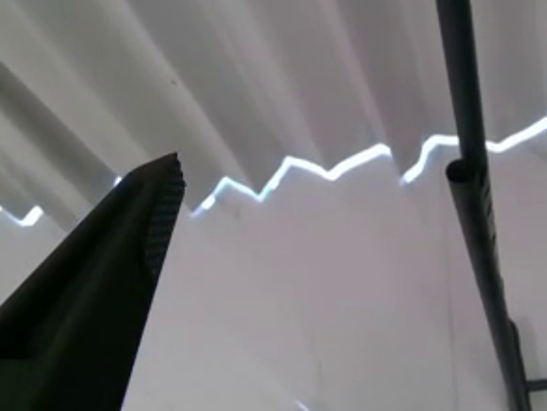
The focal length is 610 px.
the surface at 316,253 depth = 134 cm
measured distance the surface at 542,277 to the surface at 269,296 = 57 cm
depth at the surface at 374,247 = 129 cm
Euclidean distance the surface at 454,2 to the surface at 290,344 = 102 cm
